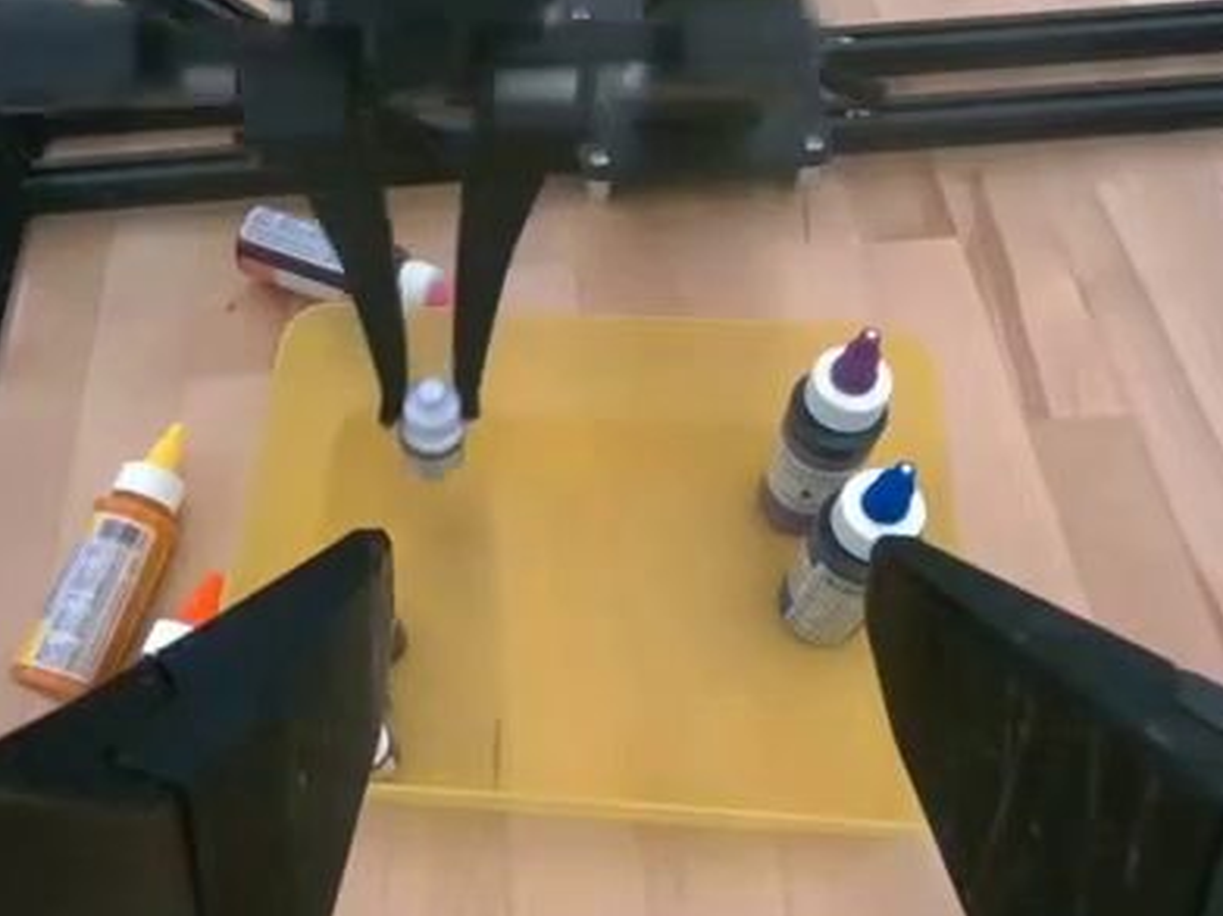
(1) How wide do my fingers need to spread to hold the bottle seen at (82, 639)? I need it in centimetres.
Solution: 3.1
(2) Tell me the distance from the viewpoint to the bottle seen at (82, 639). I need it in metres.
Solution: 0.379
